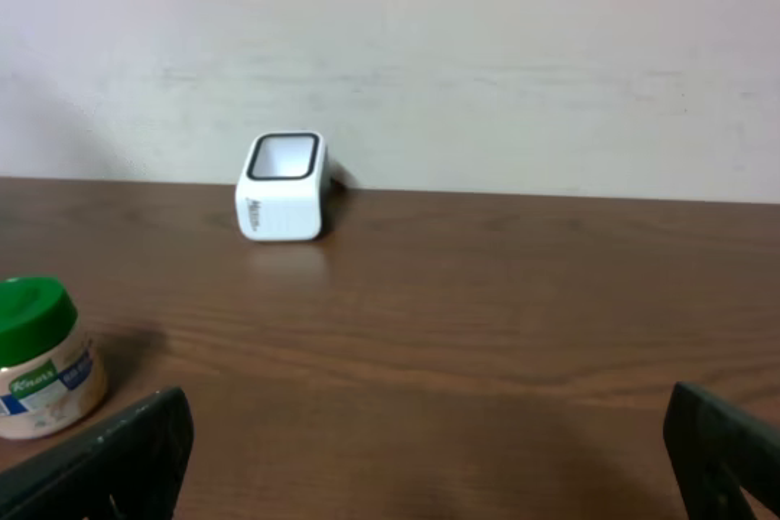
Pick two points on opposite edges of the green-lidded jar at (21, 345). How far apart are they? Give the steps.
True size: about 9.9 cm
Endpoints: (1, 283), (50, 432)
Size in pixels = sqrt((50 - 1)^2 + (432 - 283)^2) = 157 px
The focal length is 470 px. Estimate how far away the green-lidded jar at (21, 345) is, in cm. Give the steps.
Distance = focal length * true size / size in pixels = 470 * 9.9 / 157 = 29.6 cm
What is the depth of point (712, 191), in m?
0.568
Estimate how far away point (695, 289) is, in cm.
41.8
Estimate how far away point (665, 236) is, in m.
0.505
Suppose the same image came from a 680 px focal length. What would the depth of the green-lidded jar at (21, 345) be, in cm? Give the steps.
Distance = focal length * true size / size in pixels = 680 * 9.9 / 157 = 42.9 cm
